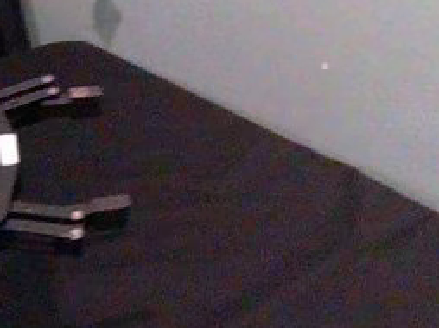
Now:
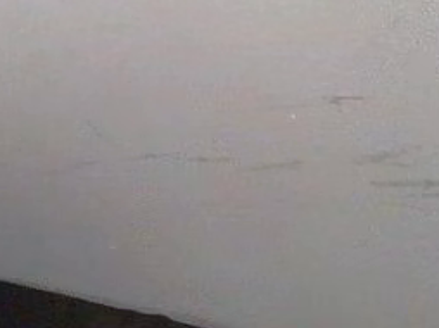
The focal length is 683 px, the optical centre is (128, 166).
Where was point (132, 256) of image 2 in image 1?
[347, 85]
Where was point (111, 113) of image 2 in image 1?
out of view
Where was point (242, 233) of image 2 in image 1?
out of view
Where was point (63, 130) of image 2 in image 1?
out of view
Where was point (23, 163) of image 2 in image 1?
out of view
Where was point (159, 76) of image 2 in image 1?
out of view
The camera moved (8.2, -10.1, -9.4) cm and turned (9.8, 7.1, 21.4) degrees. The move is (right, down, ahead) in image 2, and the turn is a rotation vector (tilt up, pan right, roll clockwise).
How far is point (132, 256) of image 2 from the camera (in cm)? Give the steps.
Match in image 1: (347, 85)
Lens distortion: small
With the camera's turn undone = (347, 85) rotated by (-9.8, -7.1, -21.4) degrees = (235, 144)
Shift in y = 144 - 256 = -112 px
Pixels from centre = 144 - 166 = -22 px
Depth = (focal length · move down - pixels from centre · move ahead) / shift = (683 · (-10.1) - (-22) · (-9.4)) / (-112) = (-6898.3 - 206.8) / (-112) = -7105.1 / (-112) = 63.4 cm
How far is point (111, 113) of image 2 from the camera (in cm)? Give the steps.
Match in image 1: out of view, so can't triangulate
Estimated depth ≈ 53.7 cm
